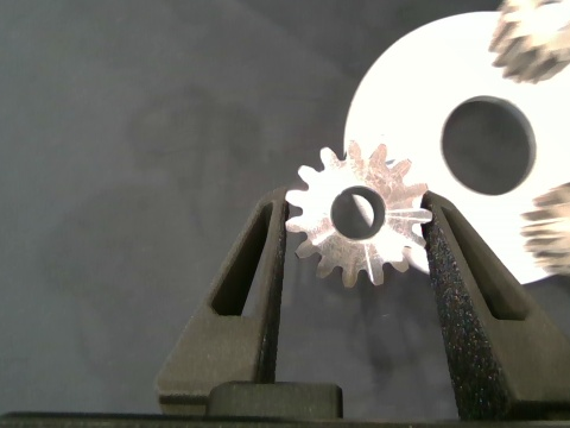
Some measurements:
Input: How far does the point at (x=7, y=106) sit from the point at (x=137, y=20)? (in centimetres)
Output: 9 centimetres
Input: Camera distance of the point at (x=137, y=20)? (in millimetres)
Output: 220 millimetres
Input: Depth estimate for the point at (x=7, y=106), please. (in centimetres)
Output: 23 centimetres
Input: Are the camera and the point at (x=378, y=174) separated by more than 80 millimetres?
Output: yes
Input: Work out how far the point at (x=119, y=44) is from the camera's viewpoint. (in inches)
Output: 9 inches
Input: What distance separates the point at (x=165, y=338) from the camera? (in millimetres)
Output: 203 millimetres
